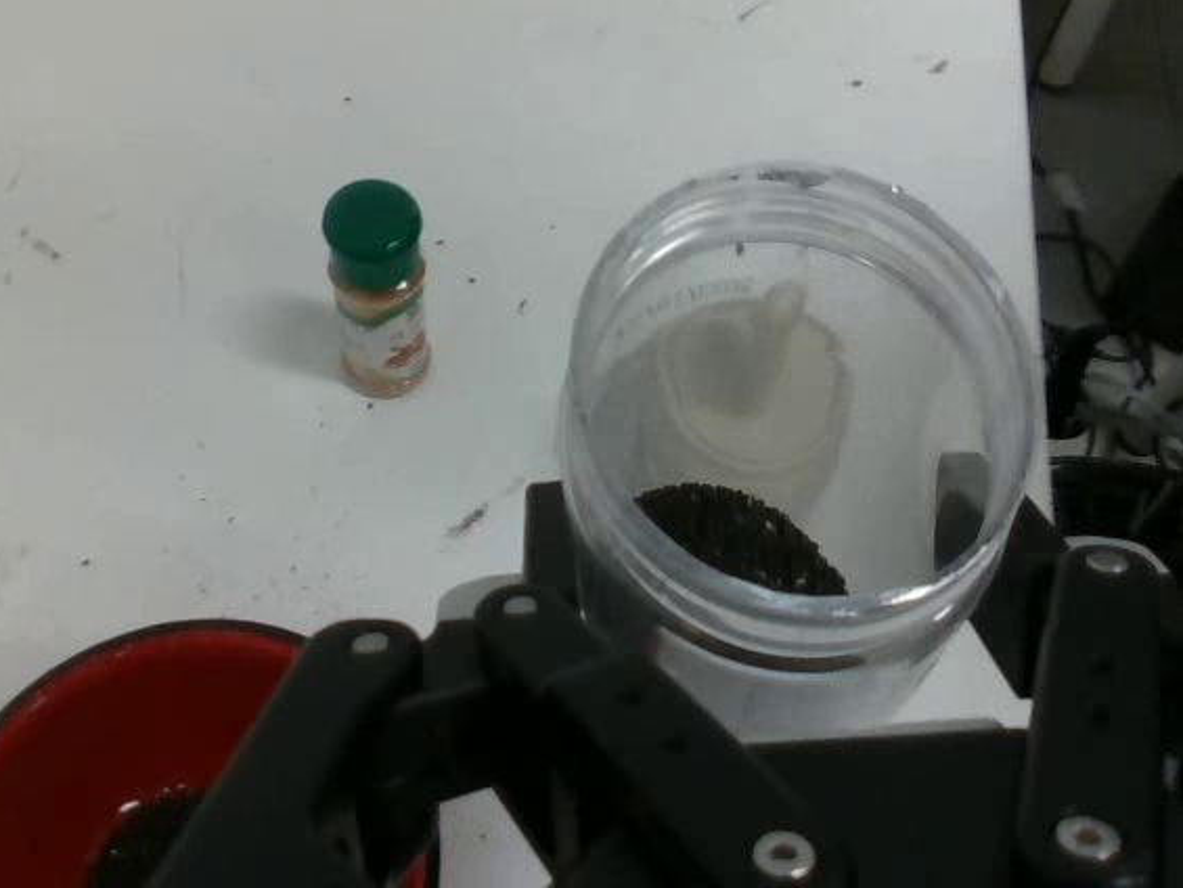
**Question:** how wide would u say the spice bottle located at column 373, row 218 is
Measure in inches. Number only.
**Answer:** 1.3

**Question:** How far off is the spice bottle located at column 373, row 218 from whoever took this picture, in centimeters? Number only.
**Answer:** 46.0

